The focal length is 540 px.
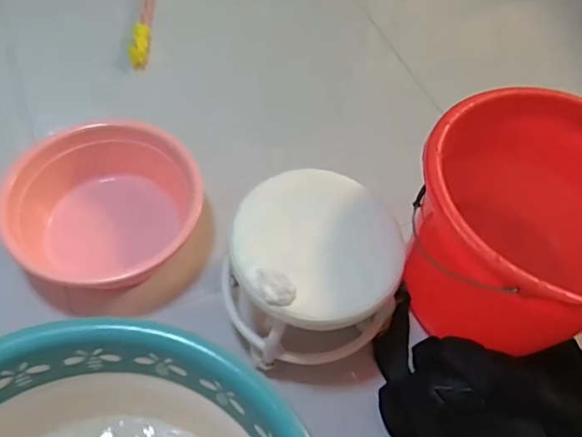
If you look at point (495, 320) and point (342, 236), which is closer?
point (342, 236)

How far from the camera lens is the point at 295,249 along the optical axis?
0.70 m

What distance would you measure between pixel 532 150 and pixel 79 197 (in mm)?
758

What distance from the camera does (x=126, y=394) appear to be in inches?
19.94

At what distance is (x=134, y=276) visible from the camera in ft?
2.65

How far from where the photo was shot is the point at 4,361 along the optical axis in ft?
1.38

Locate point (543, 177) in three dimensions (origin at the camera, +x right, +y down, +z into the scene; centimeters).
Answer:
(39.0, -6.3, 84.4)

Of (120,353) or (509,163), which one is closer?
(120,353)

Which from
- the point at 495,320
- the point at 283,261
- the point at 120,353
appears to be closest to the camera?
the point at 120,353

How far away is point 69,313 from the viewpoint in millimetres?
863

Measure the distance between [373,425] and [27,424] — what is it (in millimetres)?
485

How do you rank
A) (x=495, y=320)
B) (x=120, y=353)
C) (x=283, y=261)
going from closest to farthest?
(x=120, y=353) → (x=283, y=261) → (x=495, y=320)

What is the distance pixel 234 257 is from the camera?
69.6 centimetres

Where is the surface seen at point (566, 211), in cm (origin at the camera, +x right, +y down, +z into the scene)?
(41.0, -1.1, 81.2)

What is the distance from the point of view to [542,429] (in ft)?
2.34

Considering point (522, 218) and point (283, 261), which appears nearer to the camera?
point (283, 261)

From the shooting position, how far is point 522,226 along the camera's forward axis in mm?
863

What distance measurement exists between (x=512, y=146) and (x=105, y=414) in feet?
2.32

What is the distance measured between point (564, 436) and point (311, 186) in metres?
0.47

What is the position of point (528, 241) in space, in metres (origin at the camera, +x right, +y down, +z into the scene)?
(0.374, 0.036, 0.857)

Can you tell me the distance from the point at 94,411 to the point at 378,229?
41.3cm

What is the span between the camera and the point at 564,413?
737 millimetres

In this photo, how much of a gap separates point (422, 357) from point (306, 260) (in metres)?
0.26
